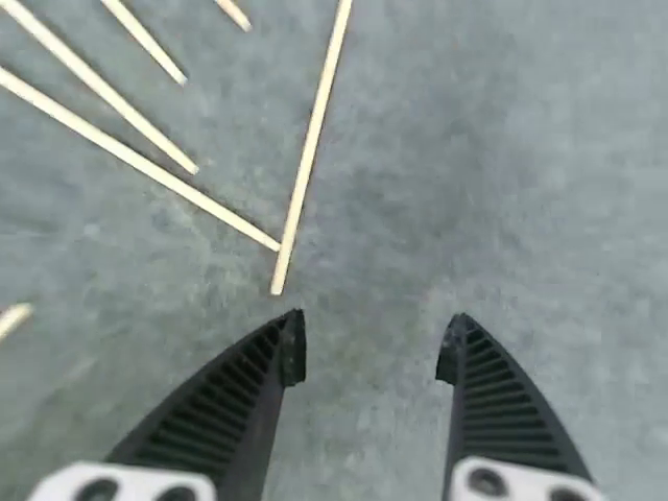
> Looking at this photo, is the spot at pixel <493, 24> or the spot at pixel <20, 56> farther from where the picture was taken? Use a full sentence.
Comparing how far the spot at pixel <493, 24> and the spot at pixel <20, 56> are from the camera, the farther is the spot at pixel <493, 24>.
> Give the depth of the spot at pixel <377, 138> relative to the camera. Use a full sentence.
The spot at pixel <377, 138> lies at roughly 24.8 centimeters from the camera.
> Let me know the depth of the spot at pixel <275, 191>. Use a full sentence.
The picture puts the spot at pixel <275, 191> at a depth of 23.3 centimeters.
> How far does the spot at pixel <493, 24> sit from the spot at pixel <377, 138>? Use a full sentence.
The straight-line distance between the spot at pixel <377, 138> and the spot at pixel <493, 24> is 9.6 centimeters.
